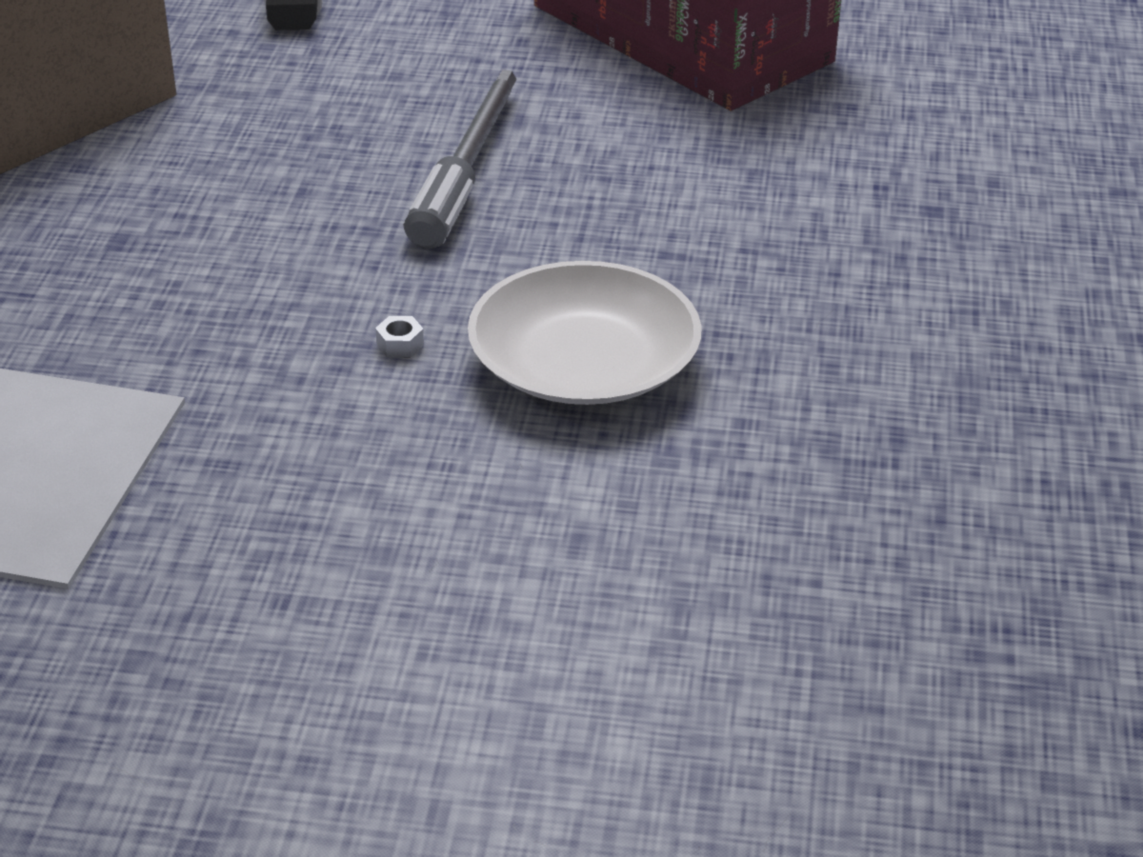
Along the camera's viewing axis, the bowl at pixel 584,331 is 31.3 inches out.
The nut at pixel 399,336 and the spot at pixel 837,9 are 11.9 inches apart.
Between the screwdriver at pixel 454,173 and the spot at pixel 1123,45, the object deeper in the scene is the spot at pixel 1123,45.
The range from the camera to the spot at pixel 905,169 is 35.3 inches.
The nut at pixel 399,336 sits 30.9 inches from the camera.
From the lens, the spot at pixel 721,330 is about 31.6 inches away.
Depth comparison of the spot at pixel 837,9 and the spot at pixel 519,484: the farther is the spot at pixel 837,9.
Seen from the camera, the spot at pixel 539,297 lies at a depth of 31.7 inches.
